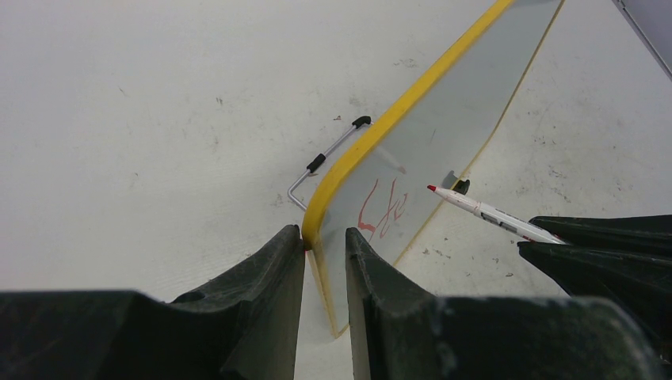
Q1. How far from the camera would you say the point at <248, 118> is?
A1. 43.8 cm.

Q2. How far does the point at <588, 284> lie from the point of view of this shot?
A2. 19.9 cm.

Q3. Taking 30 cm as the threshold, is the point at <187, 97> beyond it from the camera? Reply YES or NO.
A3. YES.

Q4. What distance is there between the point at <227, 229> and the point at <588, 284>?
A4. 32.6 cm.

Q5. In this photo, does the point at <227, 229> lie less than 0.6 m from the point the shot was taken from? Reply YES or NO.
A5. YES.

